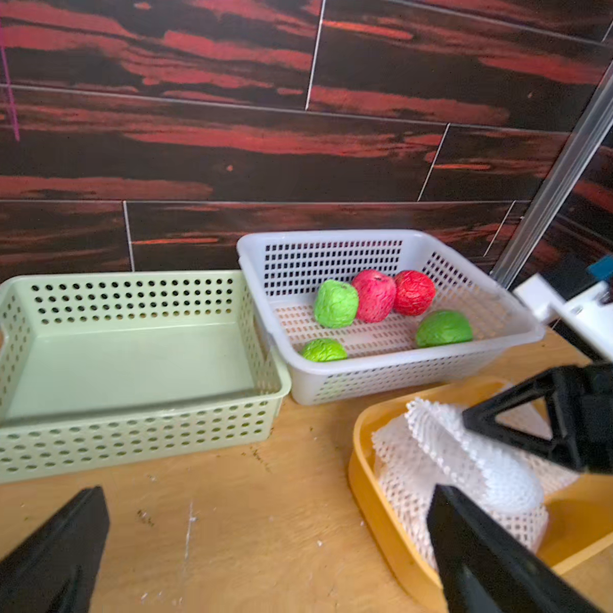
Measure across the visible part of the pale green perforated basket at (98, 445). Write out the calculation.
Physical span ≈ 21.6 cm
Edge pixels: (84, 273), (116, 464)
Span in pixels = √((116 − 84)² + (464 − 273)²) = 194 px
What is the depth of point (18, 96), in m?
0.342
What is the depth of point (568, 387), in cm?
23.3
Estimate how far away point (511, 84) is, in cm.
48.9
